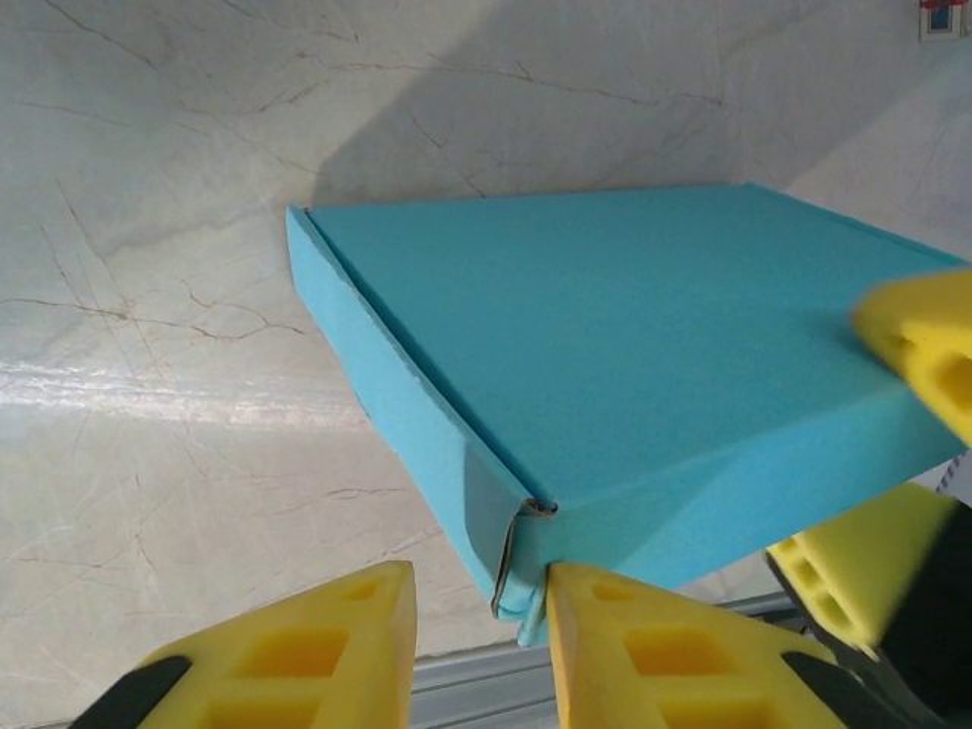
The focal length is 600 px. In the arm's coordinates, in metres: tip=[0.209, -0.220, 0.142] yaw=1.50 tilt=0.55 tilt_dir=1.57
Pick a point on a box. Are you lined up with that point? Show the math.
Box: at (638, 350)
Going straight down, the gripper lands at: (479, 588)
Gap right in the image ~ 0.048 m
Gap up in the image ~ 0.023 m
Image right, in the arm's axes = (cos(yaw), sin(yaw)) = (cos(1.50), sin(1.50)) = (0.071, 0.997)
Image up, in the arm's axes = (-sin(yaw), cos(yaw)) = (-0.997, 0.071)
Move = gap right * image right + gap up * image up = 0.048 * (0.071, 0.997) + 0.023 * (-0.997, 0.071) = (-0.020, 0.049) m
Target = tip + move = (0.209, -0.220) + (-0.020, 0.049) = (0.189, -0.171) m
Distance to move = sqrt((-0.020)**2 + 0.049**2) = 0.053 m
Lined up (within 0.02 m)? 0.053 >= 0.02, so no
